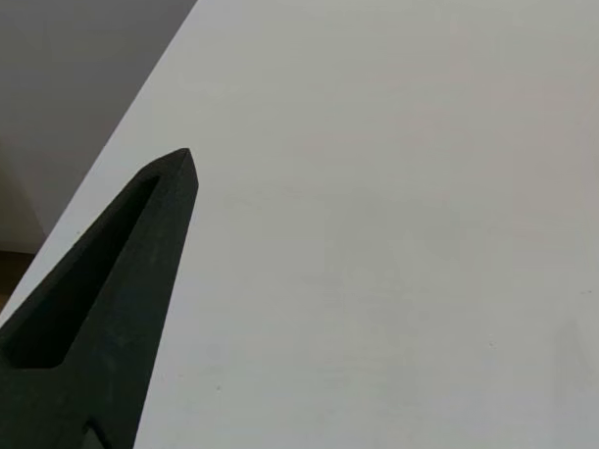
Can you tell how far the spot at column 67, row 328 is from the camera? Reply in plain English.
Roughly 0.087 m from the viewpoint.
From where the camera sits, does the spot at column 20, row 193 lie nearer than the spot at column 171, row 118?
no
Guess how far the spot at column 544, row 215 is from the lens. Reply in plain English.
Roughly 0.385 m from the viewpoint.
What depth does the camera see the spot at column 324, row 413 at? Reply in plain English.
Roughly 0.305 m.
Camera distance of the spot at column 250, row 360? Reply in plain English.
Approximately 0.327 m.
